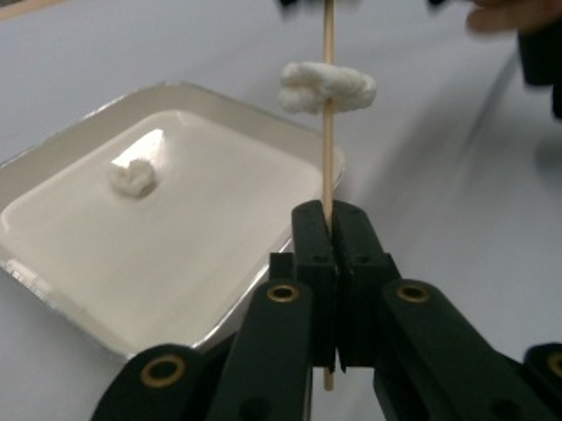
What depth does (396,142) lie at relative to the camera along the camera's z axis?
242 millimetres

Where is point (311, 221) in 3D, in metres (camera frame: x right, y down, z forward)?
(0.008, 0.003, 0.096)

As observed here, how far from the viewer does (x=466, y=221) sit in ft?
0.649

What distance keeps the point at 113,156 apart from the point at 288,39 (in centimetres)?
20.0

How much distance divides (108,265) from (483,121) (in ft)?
0.818

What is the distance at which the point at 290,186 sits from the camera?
0.695ft

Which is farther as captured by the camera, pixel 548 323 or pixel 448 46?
pixel 448 46

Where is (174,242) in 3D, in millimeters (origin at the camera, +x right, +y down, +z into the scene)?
(-51, 16, 185)

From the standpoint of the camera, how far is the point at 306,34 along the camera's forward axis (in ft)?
1.152

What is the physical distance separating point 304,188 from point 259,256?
0.051m

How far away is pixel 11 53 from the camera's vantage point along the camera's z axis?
32.0 centimetres

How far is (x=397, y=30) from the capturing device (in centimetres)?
35.9

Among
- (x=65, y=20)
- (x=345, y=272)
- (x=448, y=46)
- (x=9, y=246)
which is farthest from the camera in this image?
(x=65, y=20)

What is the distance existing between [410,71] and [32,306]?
11.75 inches

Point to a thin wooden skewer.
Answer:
[327, 132]

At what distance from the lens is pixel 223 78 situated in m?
0.296

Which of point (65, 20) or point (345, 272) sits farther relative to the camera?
point (65, 20)

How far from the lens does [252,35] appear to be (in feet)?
1.142
